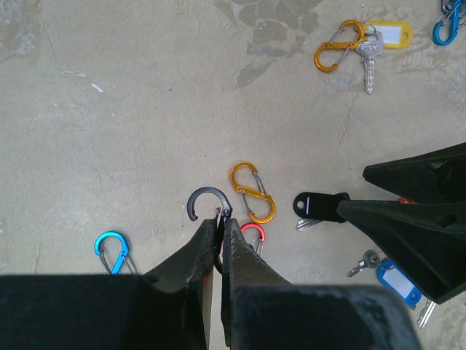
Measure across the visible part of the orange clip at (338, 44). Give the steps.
True span: about 5.3 cm
Endpoints: (317, 68), (360, 23)
Span in the image = sqrt((360 - 317)^2 + (68 - 23)^2) = 62 px
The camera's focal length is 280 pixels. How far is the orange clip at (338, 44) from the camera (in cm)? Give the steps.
Distance = focal length * true span / span in the image = 280 * 5.3 / 62 = 23.9 cm
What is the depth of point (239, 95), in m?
0.226
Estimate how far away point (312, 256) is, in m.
0.234
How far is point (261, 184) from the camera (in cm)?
22.6
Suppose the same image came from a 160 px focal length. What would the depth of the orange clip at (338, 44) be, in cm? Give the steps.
Distance = focal length * true span / span in the image = 160 * 5.3 / 62 = 13.7 cm
